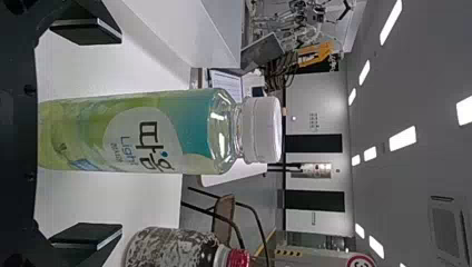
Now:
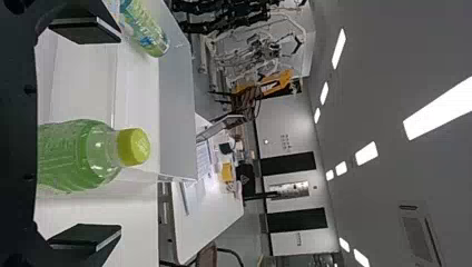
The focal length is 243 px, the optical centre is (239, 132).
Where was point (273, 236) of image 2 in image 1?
[288, 212]
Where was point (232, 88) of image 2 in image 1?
hidden
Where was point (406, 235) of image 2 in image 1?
[434, 227]
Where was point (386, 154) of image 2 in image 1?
[428, 140]
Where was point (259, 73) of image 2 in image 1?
[298, 40]
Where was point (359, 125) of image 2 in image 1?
[399, 108]
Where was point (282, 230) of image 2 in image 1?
[297, 208]
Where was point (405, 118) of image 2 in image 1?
[460, 100]
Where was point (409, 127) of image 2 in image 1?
[462, 110]
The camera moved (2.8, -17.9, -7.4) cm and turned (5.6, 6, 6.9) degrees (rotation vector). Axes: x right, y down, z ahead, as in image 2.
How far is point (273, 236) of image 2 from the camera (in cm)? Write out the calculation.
Match in image 1: (288, 212)
Lens distortion: small
Corrected for the turn = (288, 212) rotated by (-5.6, -6, -6.9) degrees = (274, 232)
Parallax in y = 232 - 236 = -4 px, too small to triangulate
Depth by eye: about 814.9 cm
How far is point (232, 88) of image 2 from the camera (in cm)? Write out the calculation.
Match in image 1: hidden, so can't triangulate
Depth by eye: about 574.6 cm
